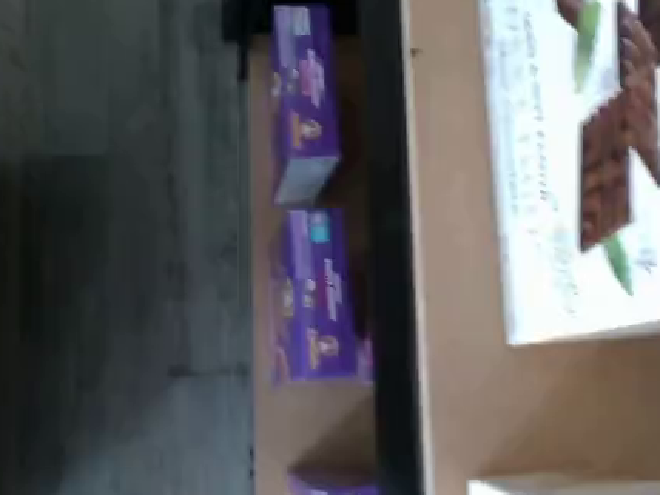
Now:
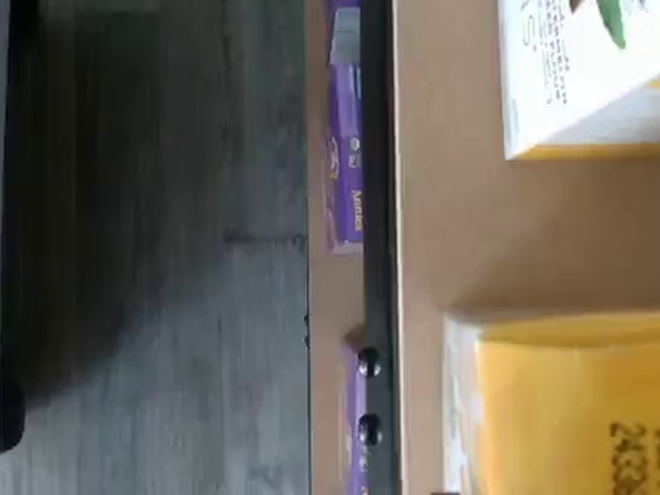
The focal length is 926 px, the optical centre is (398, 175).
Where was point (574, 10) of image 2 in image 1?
[583, 253]
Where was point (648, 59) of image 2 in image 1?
[654, 308]
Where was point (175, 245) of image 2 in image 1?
[118, 384]
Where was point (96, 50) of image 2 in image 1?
[42, 192]
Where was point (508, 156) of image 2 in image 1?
[510, 341]
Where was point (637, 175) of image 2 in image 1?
[614, 355]
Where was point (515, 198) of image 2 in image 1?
[520, 378]
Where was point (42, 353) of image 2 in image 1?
out of view
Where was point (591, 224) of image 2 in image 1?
[580, 398]
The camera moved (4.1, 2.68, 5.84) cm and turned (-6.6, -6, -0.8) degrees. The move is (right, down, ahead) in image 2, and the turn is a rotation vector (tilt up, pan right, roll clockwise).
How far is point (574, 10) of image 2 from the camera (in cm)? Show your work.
Same point in image 1: (583, 253)
Lens distortion: small
With the camera's turn undone = (583, 253) rotated by (6.6, 6, 0.8) degrees = (685, 150)
Shift in y = 150 - 10 = 140 px
Pixels from centre = 150 - 175 = -25 px
Depth = (focal length * move down - pixels from centre * move ahead) / shift = (926 * 2.68 - (-25) * 5.84) / 140 = (2481.68 - (-146)) / 140 = 2627.68 / 140 = 18.8 cm
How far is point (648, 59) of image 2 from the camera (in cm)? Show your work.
Same point in image 1: (654, 308)
Lens distortion: small
With the camera's turn undone = (654, 308) rotated by (6.6, 6, 0.8) degrees = (758, 207)
Shift in y = 207 - 59 = 148 px
Pixels from centre = 207 - 175 = 32 px
Depth = (focal length * move down - pixels from centre * move ahead) / shift = (926 * 2.68 - 32 * 5.84) / 148 = (2481.68 - 186.88) / 148 = 2294.8 / 148 = 15.5 cm
